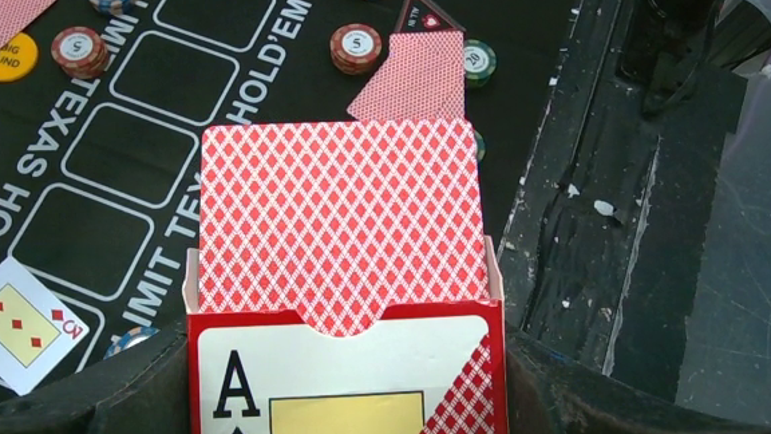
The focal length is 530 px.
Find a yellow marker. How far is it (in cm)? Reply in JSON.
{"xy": [15, 58], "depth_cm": 43.9}
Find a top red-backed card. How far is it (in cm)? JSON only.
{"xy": [336, 221], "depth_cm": 11.3}
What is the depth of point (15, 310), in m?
0.379
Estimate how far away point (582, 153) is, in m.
0.448
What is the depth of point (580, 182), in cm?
44.0
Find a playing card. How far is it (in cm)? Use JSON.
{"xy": [12, 322], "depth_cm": 37.7}
